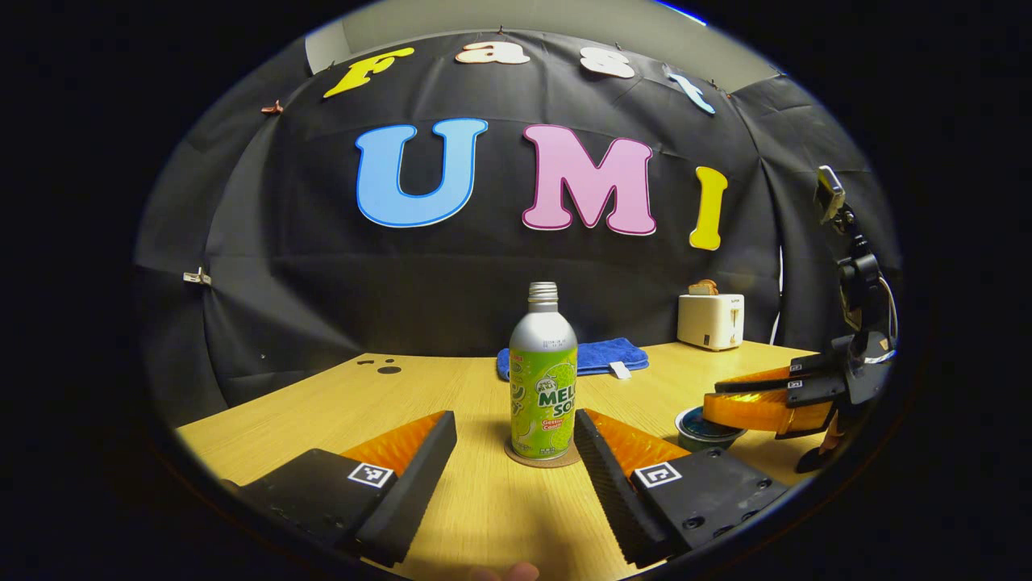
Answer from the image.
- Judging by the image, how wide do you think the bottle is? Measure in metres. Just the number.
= 0.057
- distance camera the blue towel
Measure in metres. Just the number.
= 0.572
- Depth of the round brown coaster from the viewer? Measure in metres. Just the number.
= 0.209
